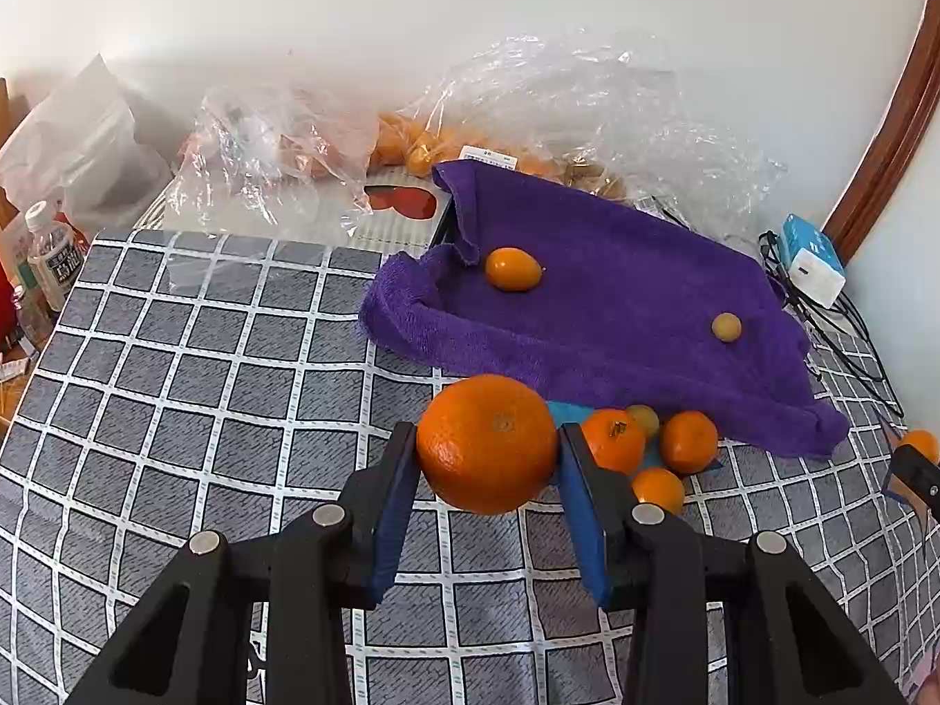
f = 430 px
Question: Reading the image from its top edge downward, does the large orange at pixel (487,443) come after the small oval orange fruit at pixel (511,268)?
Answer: yes

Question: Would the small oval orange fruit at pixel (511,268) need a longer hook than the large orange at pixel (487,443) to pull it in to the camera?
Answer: yes

